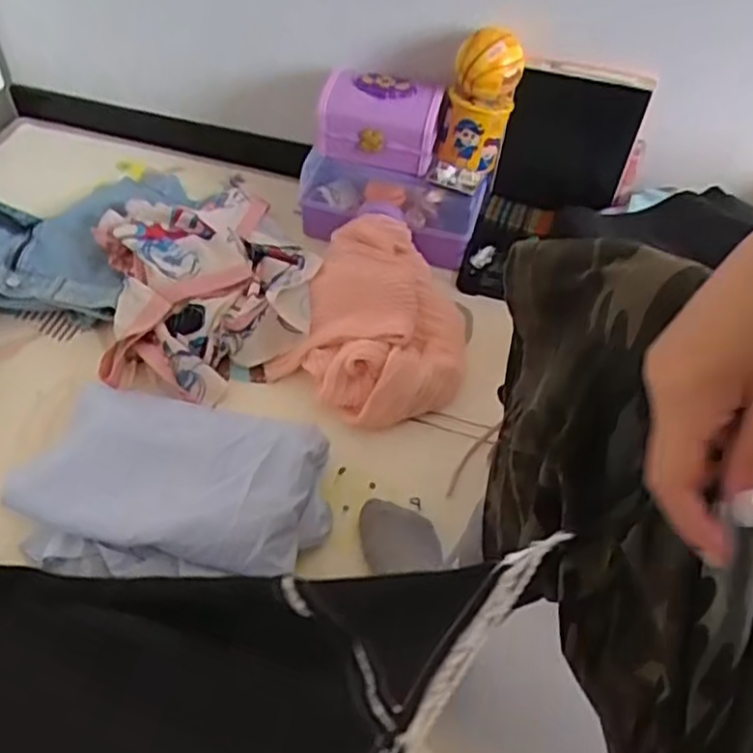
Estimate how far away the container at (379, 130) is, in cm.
101.1
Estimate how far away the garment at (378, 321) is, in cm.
93.8
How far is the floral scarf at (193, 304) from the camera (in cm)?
99.5
